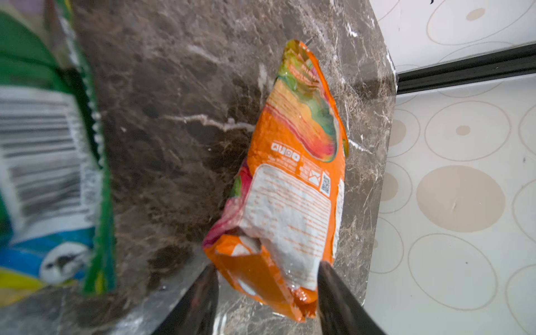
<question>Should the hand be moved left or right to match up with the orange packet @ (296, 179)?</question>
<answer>right</answer>
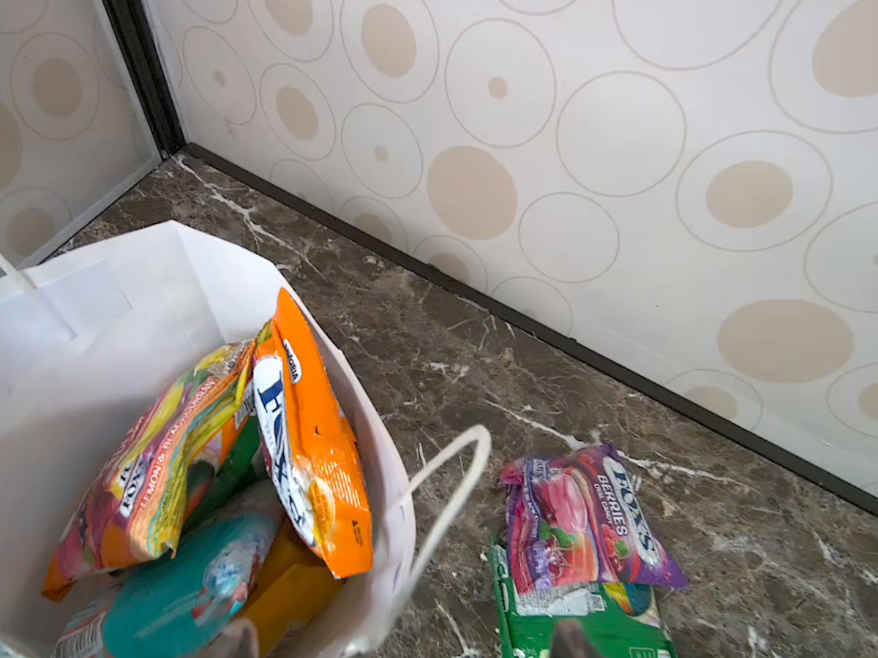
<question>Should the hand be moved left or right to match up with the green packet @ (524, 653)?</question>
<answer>right</answer>
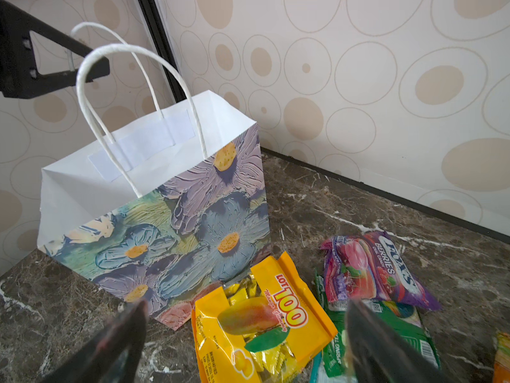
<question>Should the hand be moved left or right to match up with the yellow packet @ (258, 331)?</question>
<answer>right</answer>
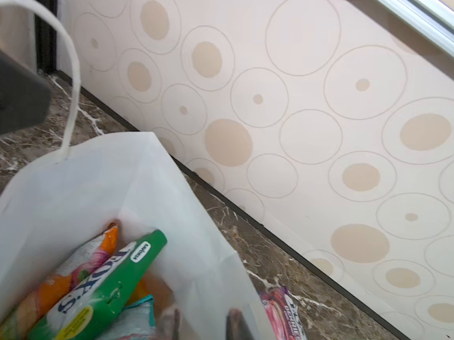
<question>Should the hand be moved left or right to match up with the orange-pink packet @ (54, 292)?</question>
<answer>left</answer>
